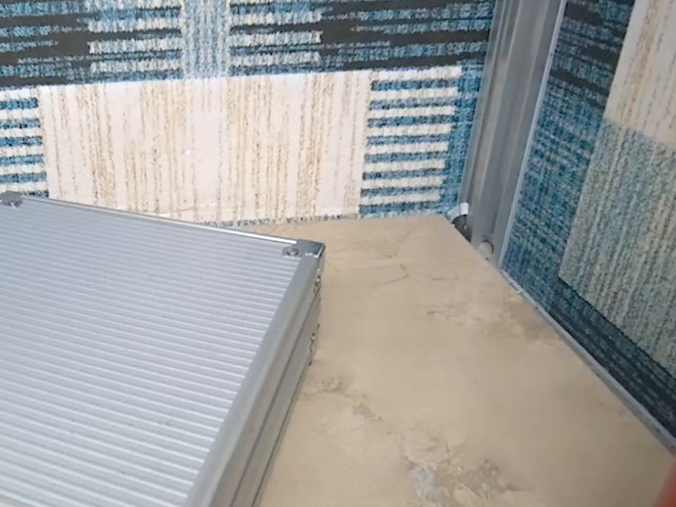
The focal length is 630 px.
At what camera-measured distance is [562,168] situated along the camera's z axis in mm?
502

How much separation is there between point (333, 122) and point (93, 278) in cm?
26.3

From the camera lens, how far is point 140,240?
0.350 metres

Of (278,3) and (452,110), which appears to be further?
(452,110)

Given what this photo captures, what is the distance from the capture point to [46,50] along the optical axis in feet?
1.398

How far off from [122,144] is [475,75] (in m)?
0.282

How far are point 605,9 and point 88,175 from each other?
1.205 feet

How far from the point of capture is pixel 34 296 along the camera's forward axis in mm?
292

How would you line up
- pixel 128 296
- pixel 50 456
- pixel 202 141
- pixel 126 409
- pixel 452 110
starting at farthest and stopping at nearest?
pixel 452 110 → pixel 202 141 → pixel 128 296 → pixel 126 409 → pixel 50 456

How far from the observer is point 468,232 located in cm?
57.0

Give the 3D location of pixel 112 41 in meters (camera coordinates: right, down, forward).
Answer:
(-0.166, -0.146, 0.439)

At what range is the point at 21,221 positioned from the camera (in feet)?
1.162

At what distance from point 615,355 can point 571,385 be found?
0.101 meters

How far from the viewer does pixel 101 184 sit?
1.570 feet

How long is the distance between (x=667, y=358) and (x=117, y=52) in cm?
39.8

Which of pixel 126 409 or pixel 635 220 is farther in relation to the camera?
pixel 635 220

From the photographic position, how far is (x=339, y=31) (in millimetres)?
490

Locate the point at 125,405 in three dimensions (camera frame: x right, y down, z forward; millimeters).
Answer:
(-85, 56, 236)

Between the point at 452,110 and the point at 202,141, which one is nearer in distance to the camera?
the point at 202,141

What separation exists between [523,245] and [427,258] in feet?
0.323

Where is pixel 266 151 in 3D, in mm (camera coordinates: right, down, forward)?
(-62, -77, 511)

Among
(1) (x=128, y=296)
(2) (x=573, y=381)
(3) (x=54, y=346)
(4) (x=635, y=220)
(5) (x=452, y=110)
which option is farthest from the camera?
(5) (x=452, y=110)

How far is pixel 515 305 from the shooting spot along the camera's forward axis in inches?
17.54
